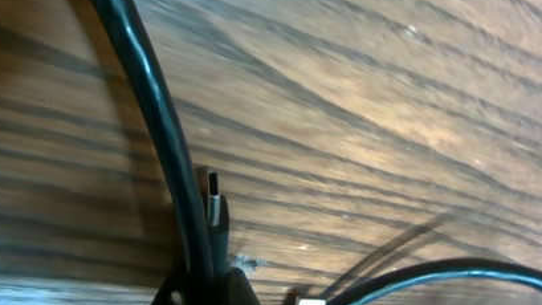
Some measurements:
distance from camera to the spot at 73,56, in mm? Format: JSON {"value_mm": 61}
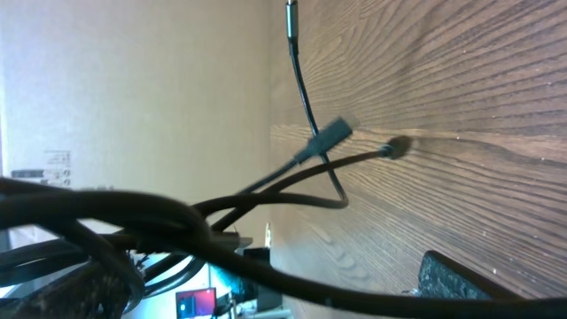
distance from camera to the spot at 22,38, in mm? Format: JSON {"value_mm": 666}
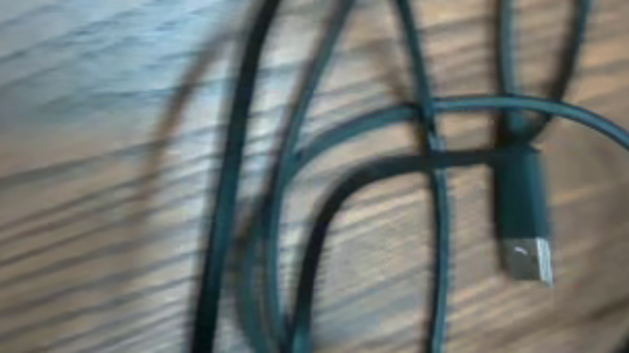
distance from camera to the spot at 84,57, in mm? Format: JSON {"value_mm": 165}
